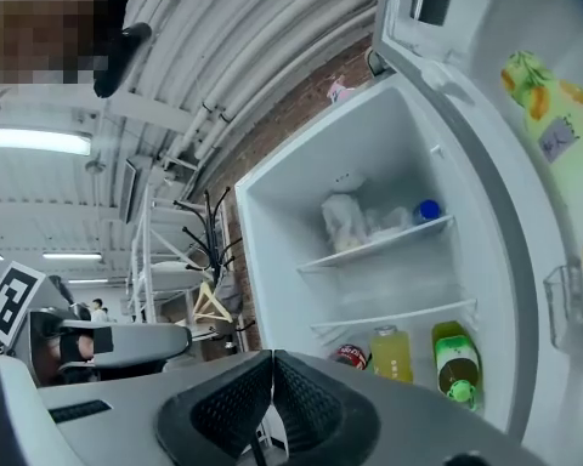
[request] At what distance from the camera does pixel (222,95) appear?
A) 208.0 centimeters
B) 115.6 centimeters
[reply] B
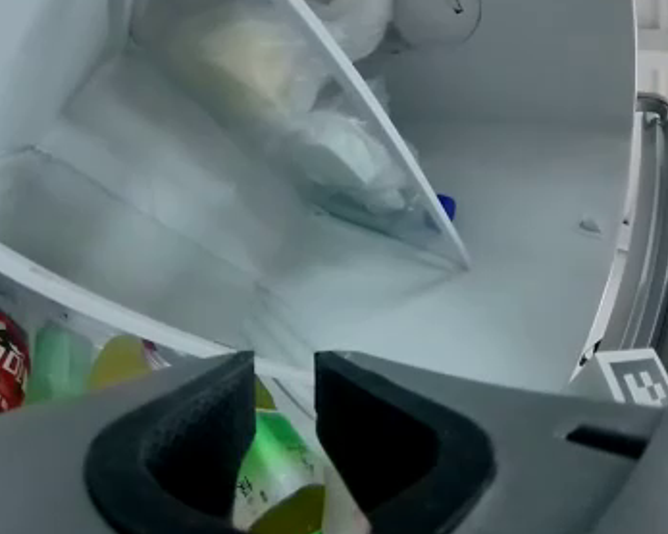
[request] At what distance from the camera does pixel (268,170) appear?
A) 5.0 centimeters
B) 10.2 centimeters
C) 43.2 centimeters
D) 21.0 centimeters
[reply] C
